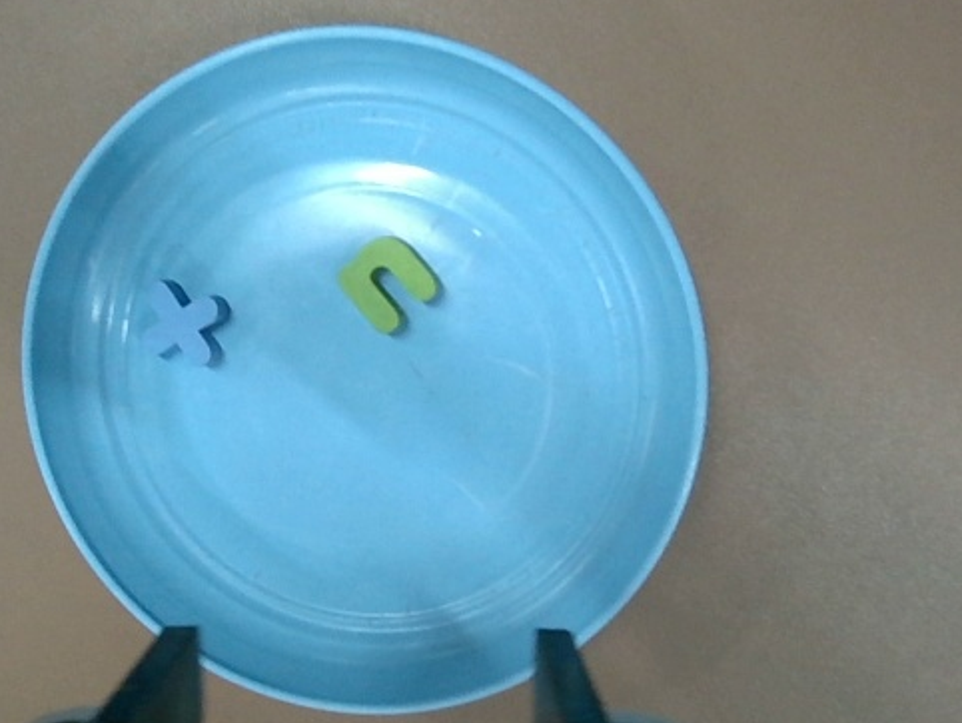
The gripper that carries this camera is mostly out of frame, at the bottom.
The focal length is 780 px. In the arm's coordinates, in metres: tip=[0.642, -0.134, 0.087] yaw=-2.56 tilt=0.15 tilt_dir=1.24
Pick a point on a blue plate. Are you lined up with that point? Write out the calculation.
Blue plate: pixel (370, 506)
Spot straight below the gripper: (412, 541)
Gap right in the picture ≈ -0.013 m
Gap up in the picture ≈ 0.011 m
Picture right, in the arm's axes = (cos(yaw), sin(yaw)) = (cos(-2.56), sin(-2.56)) = (-0.836, -0.549)
Picture up, in the arm's axes = (-sin(yaw), cos(yaw)) = (0.549, -0.836)
Move = gap right × picture right + gap up × picture up = -0.013 × (-0.836, -0.549) + 0.011 × (0.549, -0.836) = (0.017, -0.002) m
New position = tip + move = (0.642, -0.134) + (0.017, -0.002) = (0.659, -0.136) m
Length of the move = √(0.017² + (-0.002)²) = 0.017 m
Lined up (within 0.02 m)? 0.017 < 0.02, so yes
